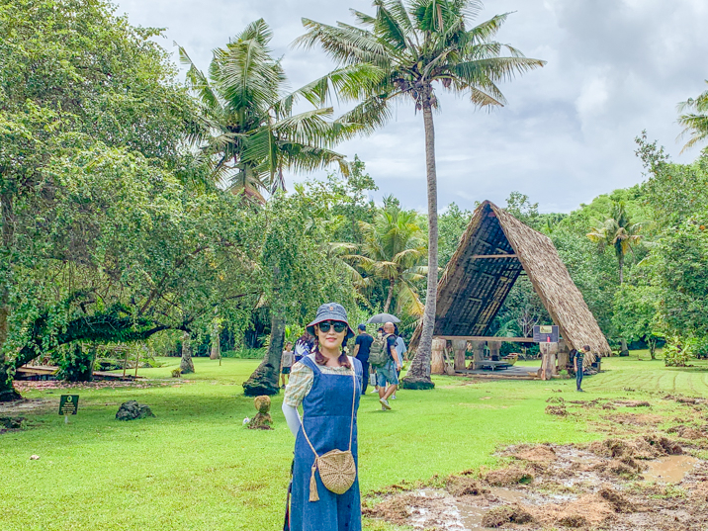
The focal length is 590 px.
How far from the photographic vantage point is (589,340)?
62.0 ft

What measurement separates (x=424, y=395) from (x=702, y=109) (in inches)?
941

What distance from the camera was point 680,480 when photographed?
19.0 feet

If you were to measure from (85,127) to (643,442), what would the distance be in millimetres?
10145

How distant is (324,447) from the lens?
3.21m

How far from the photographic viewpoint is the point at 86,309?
39.1 ft

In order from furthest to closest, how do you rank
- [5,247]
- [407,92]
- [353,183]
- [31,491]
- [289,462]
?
[353,183], [407,92], [5,247], [289,462], [31,491]

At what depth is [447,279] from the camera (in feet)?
64.8

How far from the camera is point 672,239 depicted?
20.9m

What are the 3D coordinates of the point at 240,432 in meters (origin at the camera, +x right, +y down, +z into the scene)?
(-1.68, 2.50, 8.89)

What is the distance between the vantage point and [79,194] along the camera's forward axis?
882 cm

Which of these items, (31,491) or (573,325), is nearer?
(31,491)

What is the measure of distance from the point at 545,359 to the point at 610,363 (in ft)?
37.6

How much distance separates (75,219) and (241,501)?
5.91 meters

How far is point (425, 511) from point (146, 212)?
21.3ft

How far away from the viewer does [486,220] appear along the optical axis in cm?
1943

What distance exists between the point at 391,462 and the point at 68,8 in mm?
10351

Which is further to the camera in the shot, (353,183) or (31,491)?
(353,183)

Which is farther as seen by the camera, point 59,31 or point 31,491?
point 59,31

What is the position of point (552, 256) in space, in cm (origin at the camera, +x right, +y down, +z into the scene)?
(807, -36, 2350)

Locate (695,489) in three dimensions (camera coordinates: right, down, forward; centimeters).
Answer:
(327, 215, 540)

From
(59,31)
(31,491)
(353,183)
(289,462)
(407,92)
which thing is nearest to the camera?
(31,491)

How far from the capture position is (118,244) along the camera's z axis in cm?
953
